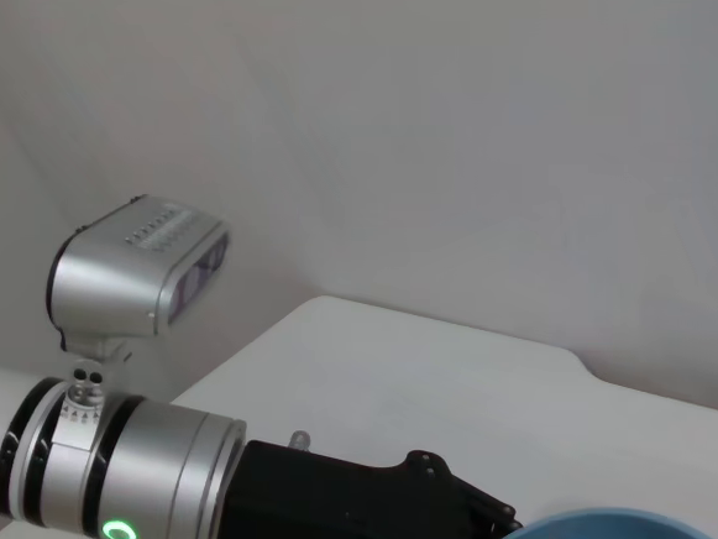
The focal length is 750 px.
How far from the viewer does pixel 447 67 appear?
1.762 ft

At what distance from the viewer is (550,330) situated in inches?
24.83

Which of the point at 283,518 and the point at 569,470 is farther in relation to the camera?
the point at 569,470

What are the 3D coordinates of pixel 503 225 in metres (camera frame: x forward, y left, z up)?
(0.598, -0.116, 0.035)

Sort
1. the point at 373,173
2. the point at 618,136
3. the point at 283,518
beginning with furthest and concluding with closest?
the point at 373,173, the point at 618,136, the point at 283,518

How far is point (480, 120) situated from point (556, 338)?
0.658 ft

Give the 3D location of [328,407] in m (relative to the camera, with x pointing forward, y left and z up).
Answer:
(0.653, 0.027, -0.120)

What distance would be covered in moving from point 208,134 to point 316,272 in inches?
7.39

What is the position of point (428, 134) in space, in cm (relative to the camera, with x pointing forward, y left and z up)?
(59.1, -5.5, 10.7)

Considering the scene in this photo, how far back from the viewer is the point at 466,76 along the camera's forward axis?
0.531 metres

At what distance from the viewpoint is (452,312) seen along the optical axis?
0.705 meters

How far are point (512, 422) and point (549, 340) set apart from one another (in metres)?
0.108

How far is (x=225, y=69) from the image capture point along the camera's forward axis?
0.712m

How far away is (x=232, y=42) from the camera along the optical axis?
0.681 metres

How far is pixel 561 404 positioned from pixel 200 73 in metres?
0.463

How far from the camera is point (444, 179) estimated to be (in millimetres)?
610

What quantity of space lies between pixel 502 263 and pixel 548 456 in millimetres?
174

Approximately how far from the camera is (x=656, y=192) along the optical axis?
48.8 cm

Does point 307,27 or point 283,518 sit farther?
point 307,27

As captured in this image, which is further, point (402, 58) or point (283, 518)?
point (402, 58)

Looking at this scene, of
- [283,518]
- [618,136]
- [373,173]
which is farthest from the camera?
[373,173]

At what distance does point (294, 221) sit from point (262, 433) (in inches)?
9.27

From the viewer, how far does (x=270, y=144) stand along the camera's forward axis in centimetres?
73.6
